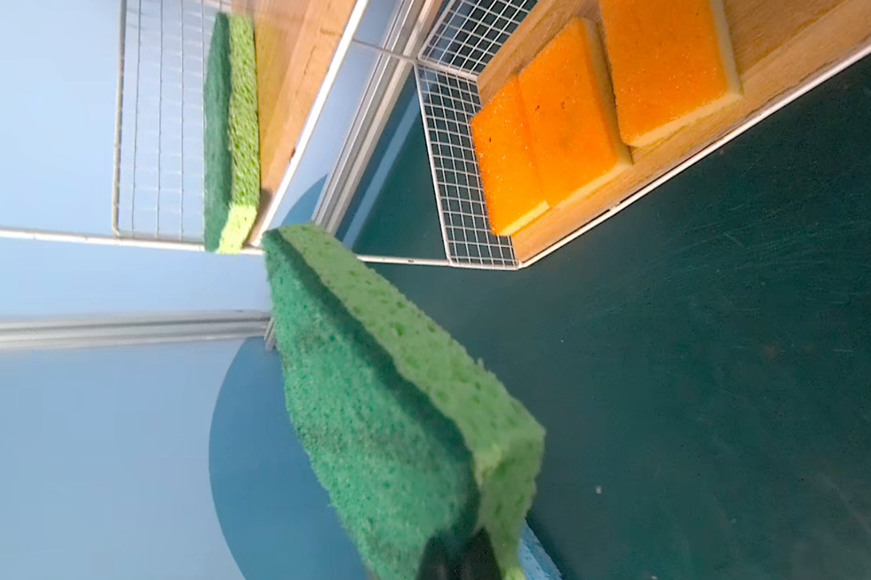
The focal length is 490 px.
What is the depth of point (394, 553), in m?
0.113
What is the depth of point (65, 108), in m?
0.504
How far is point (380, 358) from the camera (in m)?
0.105
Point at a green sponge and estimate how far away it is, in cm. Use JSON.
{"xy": [229, 92], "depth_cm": 29.0}
